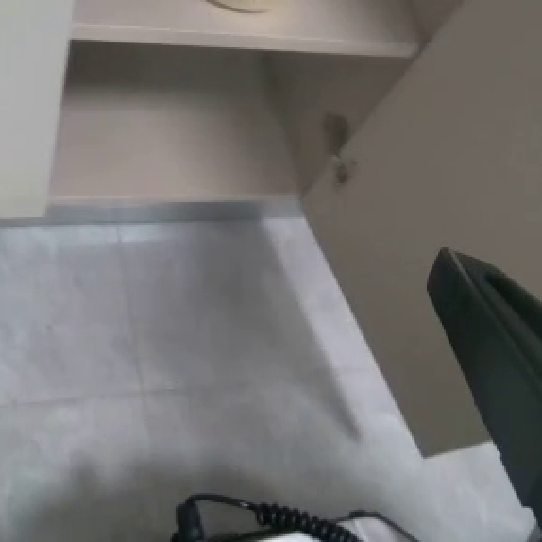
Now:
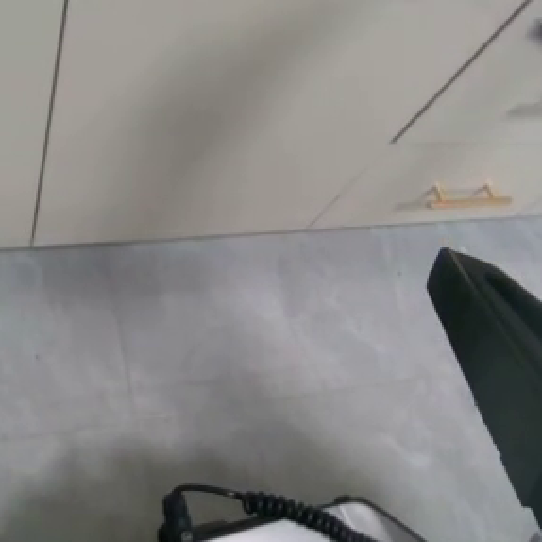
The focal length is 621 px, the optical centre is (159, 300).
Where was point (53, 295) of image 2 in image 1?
[66, 268]
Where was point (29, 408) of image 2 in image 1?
[40, 375]
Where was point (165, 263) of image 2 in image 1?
[176, 241]
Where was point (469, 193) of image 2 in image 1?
hidden
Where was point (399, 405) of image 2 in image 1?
hidden
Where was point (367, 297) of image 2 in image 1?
hidden
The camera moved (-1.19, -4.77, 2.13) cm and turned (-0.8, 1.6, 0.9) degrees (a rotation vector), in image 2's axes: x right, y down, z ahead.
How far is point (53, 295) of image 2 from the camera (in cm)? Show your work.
In image 1: (66, 268)
Lens distortion: small
Without the rotation = (66, 268) rotated by (0.8, -1.6, -0.9) degrees = (48, 261)
Parallax in y = 261 - 295 = -34 px
Pixels from centre = 261 - 300 = -39 px
Depth = (focal length * move down - pixels from centre * move ahead) / parallax = (621 * (-4.77) - (-39) * 2.13) / (-34) = (-2962.17 - (-83.07)) / (-34) = -2879.1 / (-34) = 84.7 cm
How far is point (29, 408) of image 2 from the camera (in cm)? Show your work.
In image 1: (40, 375)
Lens distortion: small
Without the rotation = (40, 375) rotated by (0.8, -1.6, -0.9) degrees = (23, 369)
Parallax in y = 369 - 408 = -39 px
Pixels from centre = 369 - 300 = 69 px
Depth = (focal length * move down - pixels from centre * move ahead) / parallax = (621 * (-4.77) - 69 * 2.13) / (-39) = (-2962.17 - 146.97) / (-39) = -3109.14 / (-39) = 79.7 cm
